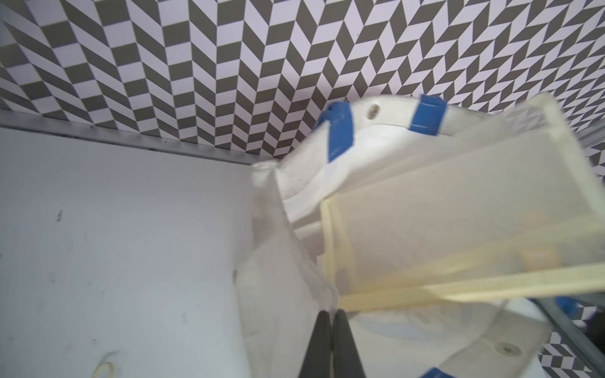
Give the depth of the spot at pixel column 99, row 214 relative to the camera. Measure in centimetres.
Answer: 26.5 cm or so.
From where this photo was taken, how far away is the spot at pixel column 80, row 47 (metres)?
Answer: Somewhere near 0.229 m.
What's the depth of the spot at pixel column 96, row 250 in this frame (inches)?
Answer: It's 9.8 in away.
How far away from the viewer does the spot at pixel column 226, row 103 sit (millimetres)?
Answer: Depth: 306 mm.
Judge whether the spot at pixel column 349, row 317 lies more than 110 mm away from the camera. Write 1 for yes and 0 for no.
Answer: 1
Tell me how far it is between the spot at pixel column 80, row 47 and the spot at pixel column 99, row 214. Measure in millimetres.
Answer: About 176 mm, straight-line.
